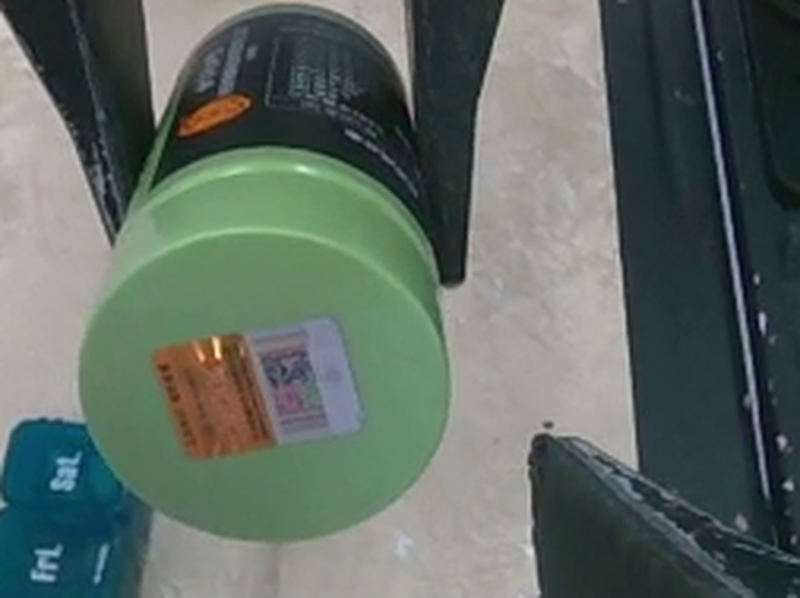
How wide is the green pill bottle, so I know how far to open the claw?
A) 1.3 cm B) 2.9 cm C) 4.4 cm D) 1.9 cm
C
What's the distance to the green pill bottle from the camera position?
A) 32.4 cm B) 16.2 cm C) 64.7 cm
B
